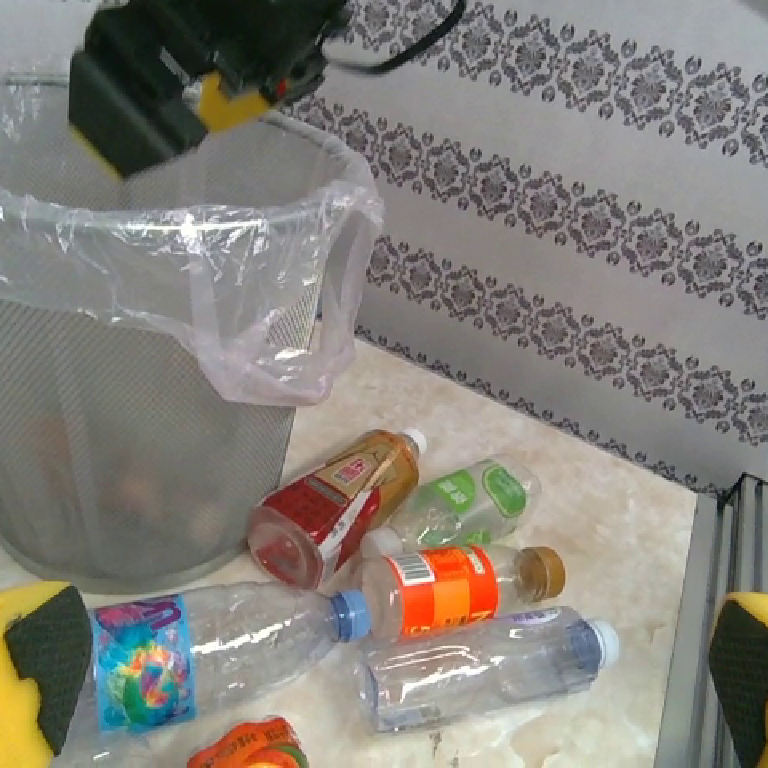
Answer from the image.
Scanning the photo from left to right, which object comes up first: the orange-labelled bottle located at (453, 588) or the red-labelled bottle located at (322, 512)?
[A] the red-labelled bottle [B] the orange-labelled bottle
-> [A] the red-labelled bottle
Select true or false: the red-labelled bottle located at (322, 512) is to the left of the orange-labelled bottle located at (453, 588).
[A] true [B] false
-> [A] true
